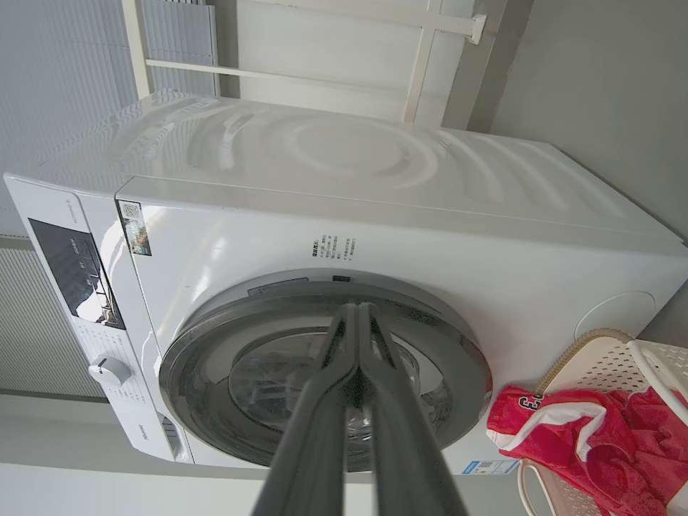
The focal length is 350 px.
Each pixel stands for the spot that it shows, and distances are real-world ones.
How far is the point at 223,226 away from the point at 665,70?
716 mm

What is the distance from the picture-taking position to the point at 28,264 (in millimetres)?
1572

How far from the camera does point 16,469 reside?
168.6 centimetres

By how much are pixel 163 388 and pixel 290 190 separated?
13.32 inches

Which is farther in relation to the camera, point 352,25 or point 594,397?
point 352,25

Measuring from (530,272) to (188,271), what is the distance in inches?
16.82

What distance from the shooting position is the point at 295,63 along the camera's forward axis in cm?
127.3

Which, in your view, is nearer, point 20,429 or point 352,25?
point 352,25

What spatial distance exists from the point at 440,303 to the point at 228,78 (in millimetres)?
1238

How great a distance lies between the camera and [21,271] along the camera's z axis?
1.599 metres

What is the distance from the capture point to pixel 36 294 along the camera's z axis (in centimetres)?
166.7

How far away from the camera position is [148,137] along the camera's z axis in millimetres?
518

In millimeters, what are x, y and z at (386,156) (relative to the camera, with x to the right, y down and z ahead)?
(67, -164, 584)

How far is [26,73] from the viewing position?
4.038ft

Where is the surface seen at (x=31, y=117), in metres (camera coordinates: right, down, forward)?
(-1.167, -0.527, 1.306)

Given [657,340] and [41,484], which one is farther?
[41,484]

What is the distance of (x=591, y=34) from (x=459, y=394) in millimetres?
786

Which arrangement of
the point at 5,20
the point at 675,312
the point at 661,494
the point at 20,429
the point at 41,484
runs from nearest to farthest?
the point at 661,494 < the point at 675,312 < the point at 5,20 < the point at 41,484 < the point at 20,429

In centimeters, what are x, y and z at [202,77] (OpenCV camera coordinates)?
(-50.9, -64.4, 129.1)

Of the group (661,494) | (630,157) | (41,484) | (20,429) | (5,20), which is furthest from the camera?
(20,429)

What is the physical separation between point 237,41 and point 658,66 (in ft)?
3.876

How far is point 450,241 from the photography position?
0.412 meters

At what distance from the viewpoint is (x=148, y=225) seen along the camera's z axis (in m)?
0.400
